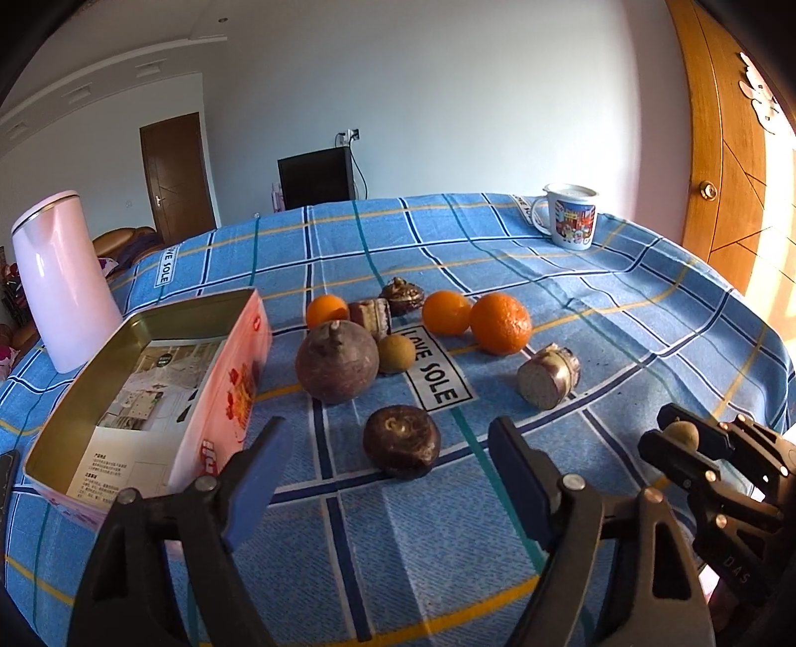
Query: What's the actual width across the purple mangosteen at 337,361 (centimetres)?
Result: That'd be about 4.6 cm.
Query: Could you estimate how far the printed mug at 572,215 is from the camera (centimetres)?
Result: That's 38.3 cm.
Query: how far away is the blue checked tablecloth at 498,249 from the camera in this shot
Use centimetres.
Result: The camera is 38.9 cm from the blue checked tablecloth at 498,249.
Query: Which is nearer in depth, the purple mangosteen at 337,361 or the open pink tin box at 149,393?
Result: The purple mangosteen is closer.
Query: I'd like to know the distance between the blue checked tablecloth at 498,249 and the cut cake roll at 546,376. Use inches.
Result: The distance is about 11.2 in.
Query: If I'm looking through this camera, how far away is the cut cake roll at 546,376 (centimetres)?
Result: Roughly 15.3 cm from the viewpoint.
